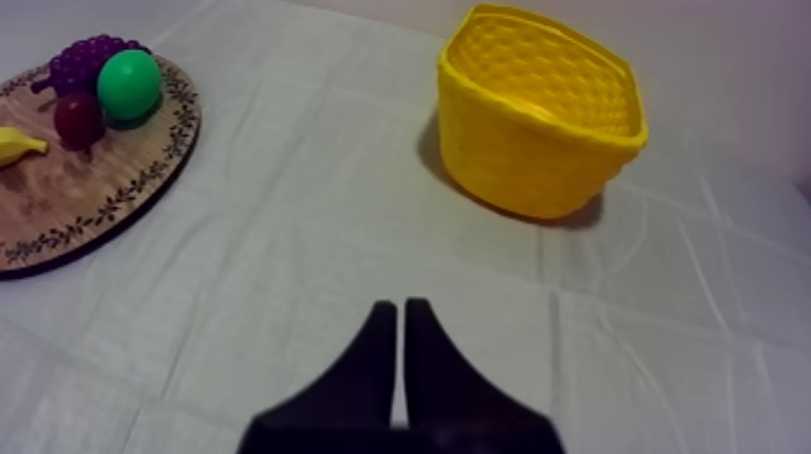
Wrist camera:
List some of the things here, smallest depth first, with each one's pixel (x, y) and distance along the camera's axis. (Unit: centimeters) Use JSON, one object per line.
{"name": "round wooden board", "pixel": [58, 205], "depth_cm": 28.9}
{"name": "red plastic fruit", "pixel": [79, 120], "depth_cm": 31.6}
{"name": "yellow basket", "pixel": [536, 116], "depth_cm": 32.0}
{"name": "green ball", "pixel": [128, 86], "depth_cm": 33.5}
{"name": "purple grape bunch", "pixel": [77, 67], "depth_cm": 34.6}

